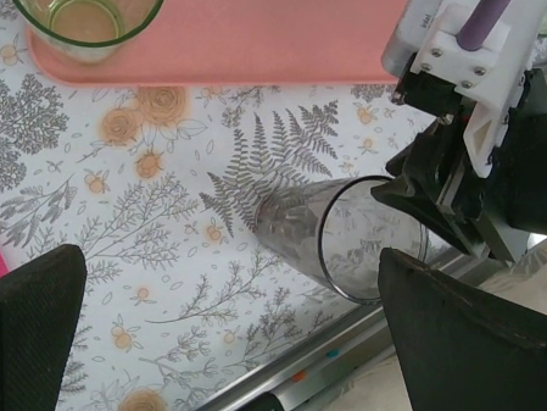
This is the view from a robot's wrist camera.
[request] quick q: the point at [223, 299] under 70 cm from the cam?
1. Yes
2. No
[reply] 1
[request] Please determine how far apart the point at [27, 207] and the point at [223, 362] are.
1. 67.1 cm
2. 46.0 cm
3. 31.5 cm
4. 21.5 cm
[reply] 4
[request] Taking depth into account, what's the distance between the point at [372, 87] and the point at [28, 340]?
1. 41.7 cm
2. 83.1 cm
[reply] 1
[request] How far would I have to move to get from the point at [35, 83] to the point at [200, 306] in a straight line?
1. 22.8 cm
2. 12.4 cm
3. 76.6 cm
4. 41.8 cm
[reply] 1
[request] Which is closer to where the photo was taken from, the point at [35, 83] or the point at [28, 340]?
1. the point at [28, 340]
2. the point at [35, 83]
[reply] 1
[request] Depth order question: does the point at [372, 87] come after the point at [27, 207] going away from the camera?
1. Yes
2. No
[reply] 1
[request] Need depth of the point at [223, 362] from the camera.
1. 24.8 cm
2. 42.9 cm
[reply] 2
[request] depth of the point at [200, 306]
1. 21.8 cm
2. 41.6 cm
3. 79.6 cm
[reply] 2
